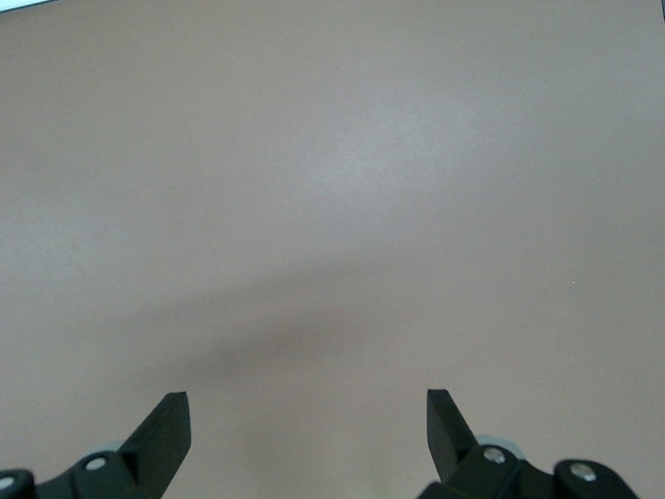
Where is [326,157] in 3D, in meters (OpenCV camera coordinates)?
(-0.012, -0.141, 0.606)

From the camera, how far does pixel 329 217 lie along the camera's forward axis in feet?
2.02

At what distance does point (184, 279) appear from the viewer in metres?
0.62

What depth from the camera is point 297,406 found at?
646mm

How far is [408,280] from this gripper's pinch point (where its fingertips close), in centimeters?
47.8

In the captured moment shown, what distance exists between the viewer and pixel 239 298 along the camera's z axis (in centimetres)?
62.8

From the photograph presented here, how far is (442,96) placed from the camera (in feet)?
1.96

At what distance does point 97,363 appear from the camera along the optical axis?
2.091 feet

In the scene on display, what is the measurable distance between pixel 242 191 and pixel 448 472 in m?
0.54

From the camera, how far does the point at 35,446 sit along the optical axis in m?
0.65

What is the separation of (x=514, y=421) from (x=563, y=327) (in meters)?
0.17

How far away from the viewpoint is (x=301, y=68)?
591mm

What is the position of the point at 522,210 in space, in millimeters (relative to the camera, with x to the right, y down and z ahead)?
(287, -62, 614)

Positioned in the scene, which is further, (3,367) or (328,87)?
(3,367)

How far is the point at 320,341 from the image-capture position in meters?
0.64

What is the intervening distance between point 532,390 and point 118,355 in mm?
665

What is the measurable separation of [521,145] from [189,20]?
525mm

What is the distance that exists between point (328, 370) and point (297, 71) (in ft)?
1.51

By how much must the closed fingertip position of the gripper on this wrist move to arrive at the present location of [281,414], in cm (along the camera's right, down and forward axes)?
(-7.6, 20.3, 48.3)

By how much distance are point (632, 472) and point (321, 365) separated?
1.784 ft

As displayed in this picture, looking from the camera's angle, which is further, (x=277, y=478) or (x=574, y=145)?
(x=277, y=478)

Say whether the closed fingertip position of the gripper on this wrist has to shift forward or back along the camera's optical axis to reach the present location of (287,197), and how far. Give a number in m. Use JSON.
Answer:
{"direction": "forward", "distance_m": 0.448}

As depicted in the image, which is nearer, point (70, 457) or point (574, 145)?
point (574, 145)

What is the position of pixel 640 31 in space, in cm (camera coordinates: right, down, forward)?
(44.7, -32.1, 58.5)

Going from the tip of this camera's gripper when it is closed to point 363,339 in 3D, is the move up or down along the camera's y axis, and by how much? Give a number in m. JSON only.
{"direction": "down", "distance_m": 0.079}
